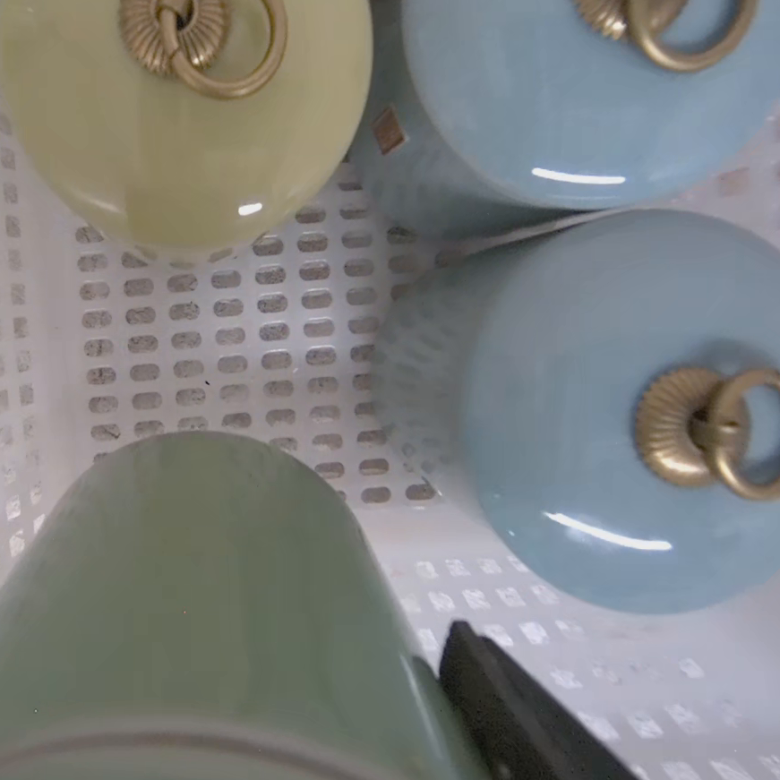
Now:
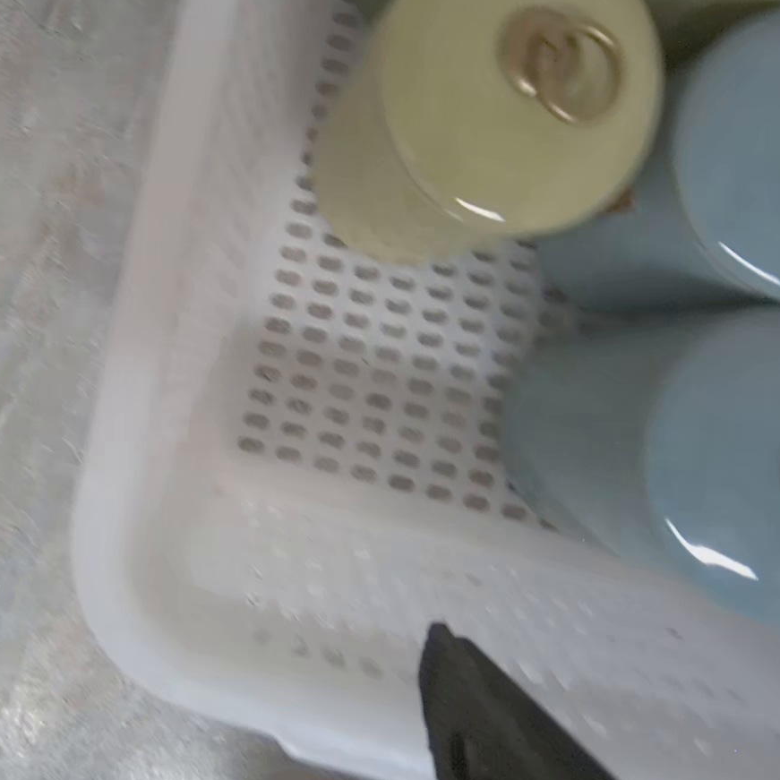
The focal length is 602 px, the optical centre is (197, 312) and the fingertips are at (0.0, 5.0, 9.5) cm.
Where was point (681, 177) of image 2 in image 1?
[425, 95]
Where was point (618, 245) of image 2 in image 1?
[413, 177]
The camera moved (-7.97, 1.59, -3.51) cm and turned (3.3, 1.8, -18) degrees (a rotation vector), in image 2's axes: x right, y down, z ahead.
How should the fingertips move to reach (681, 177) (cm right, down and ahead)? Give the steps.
Match in image 1: (425, 95)
Lens distortion: small
Without the rotation = (425, 95) rotated by (-3.3, -1.8, 18) degrees = (449, 211)
Disparity in x = 449 - 681 = -232 px
Pixels from centre = 449 - 197 = 252 px
Depth = (focal length * move right - pixels from centre * move ahead) / disparity = (602 * (-7.97) - 252 * (-3.51)) / (-232) = (-4797.94 - (-884.52)) / (-232) = -3913.42 / (-232) = 16.9 cm
Right of the camera: about 13.6 cm
Down from the camera: about -3.6 cm
Offset = (right, down, depth) - fingertips = (13.6, -3.6, 16.9) - (0.0, 5.0, 9.5) = (13.6, -8.6, 7.4) cm
Between the fingers? no
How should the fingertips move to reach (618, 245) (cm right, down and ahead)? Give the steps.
Match in image 1: (413, 177)
Lens distortion: small
Without the rotation = (413, 177) rotated by (-3.3, -1.8, 18) degrees = (416, 282)
Disparity in x = 416 - 618 = -202 px
Pixels from centre = 416 - 197 = 219 px
Depth = (focal length * move right - pixels from centre * move ahead) / disparity = (602 * (-7.97) - 219 * (-3.51)) / (-202) = (-4797.94 - (-768.69)) / (-202) = -4029.25 / (-202) = 19.9 cm
Right of the camera = (x - centre x) * depth / focal length = (618 - 197) * 19.9 / 602 = 13.9 cm
Down from the camera = (y - centre y) * depth / focal length = (245 - 312) * 19.9 / 602 = -2.2 cm
Offset = (right, down, depth) - fingertips = (13.9, -2.2, 19.9) - (0.0, 5.0, 9.5) = (13.9, -7.2, 10.4) cm
Between the fingers? no
